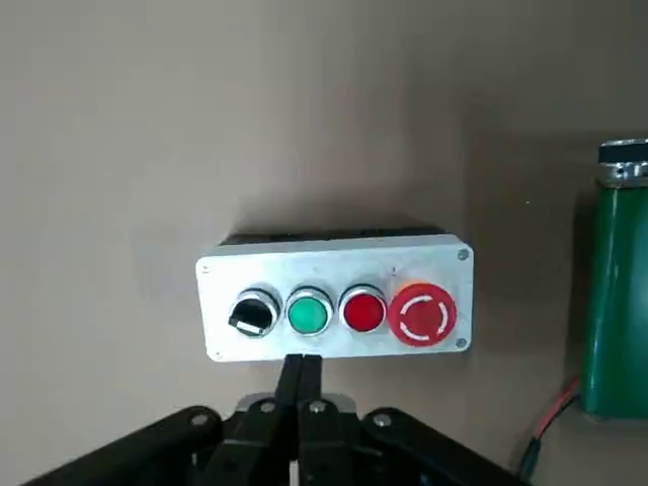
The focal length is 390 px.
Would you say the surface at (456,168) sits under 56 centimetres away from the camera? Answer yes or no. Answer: Yes
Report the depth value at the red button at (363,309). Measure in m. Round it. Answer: 0.23 metres from the camera.
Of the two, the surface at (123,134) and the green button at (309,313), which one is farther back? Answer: The surface at (123,134) lies farther out.
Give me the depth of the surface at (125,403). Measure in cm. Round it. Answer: Roughly 34 centimetres from the viewpoint.
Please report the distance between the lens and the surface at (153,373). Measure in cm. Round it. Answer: Around 33 centimetres.
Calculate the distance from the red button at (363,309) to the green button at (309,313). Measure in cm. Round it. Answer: That's roughly 3 centimetres.
